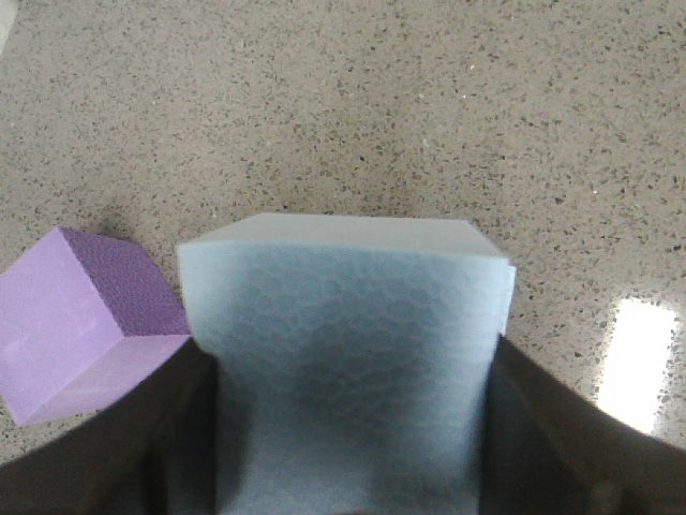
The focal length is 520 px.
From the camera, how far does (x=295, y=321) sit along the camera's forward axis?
0.094 metres

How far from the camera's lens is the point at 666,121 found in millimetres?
233

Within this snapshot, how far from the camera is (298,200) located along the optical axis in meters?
0.267

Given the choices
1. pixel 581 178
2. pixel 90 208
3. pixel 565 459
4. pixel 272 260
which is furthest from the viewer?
pixel 90 208

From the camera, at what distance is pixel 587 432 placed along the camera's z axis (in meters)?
0.074

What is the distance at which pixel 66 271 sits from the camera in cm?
22.0

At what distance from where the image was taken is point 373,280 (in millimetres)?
92

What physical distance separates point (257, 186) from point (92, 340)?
0.350 feet

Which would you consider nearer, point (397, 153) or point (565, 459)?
point (565, 459)

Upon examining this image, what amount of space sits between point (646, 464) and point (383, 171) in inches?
7.94

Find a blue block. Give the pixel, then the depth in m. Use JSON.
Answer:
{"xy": [344, 355], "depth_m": 0.095}

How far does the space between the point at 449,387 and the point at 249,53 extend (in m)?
0.242

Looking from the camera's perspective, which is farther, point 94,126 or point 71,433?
point 94,126

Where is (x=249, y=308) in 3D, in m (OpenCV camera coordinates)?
(-0.017, 0.014, 0.095)

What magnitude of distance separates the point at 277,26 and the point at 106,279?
0.159 metres

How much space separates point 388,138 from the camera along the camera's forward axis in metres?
0.261

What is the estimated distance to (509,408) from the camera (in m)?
0.087

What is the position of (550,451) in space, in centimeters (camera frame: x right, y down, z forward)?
(2.8, 3.0, 7.2)
